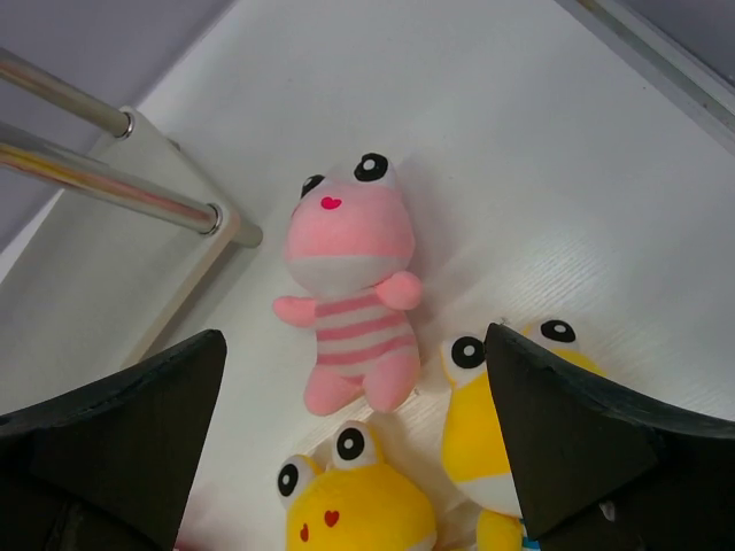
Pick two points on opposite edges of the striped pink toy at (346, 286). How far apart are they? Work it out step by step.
True size ≈ 16.3 cm
Opposite edges: (341, 182), (353, 400)
Size in the image = √((353 - 341)² + (400 - 182)²) = 218 px
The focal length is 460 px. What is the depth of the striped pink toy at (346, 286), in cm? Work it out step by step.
Distance = focal length × true size / size in the image = 460 × 16.3 / 218 = 34.4 cm
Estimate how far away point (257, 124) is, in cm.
47.0
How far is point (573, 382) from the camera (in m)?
0.093
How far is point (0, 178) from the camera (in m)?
0.532
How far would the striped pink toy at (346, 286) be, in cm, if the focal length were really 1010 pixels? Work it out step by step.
Distance = focal length × true size / size in the image = 1010 × 16.3 / 218 = 75.5 cm
